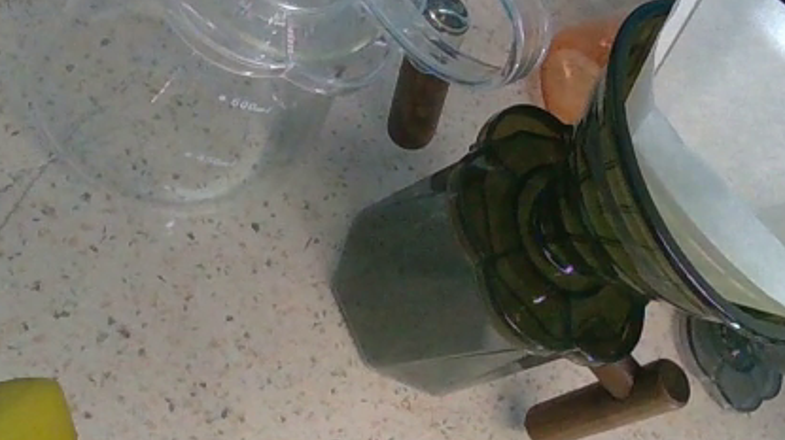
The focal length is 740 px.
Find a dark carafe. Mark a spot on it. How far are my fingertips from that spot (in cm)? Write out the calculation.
Where the fingertips would meet: at (431, 423), depth ≈ 9.3 cm
Dark carafe: at (413, 316), depth ≈ 27.4 cm
Forward = object depth - fingertip depth = 27.4 - 9.3 = 18.1 cm
Right of the fingertips ≈ -0.4 cm
Down from the fingertips ≈ 2.6 cm
Straight-line distance = sqrt(forward^2 + right^2 + down^2) = sqrt(18.1^2 + (-0.4)^2 + 2.6^2) = 18.3 cm
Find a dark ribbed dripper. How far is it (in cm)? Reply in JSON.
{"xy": [564, 250], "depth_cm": 23.3}
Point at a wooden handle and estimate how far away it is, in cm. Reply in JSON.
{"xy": [602, 405], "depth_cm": 29.8}
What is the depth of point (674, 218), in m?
0.18
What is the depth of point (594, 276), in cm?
23.7
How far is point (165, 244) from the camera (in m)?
0.28
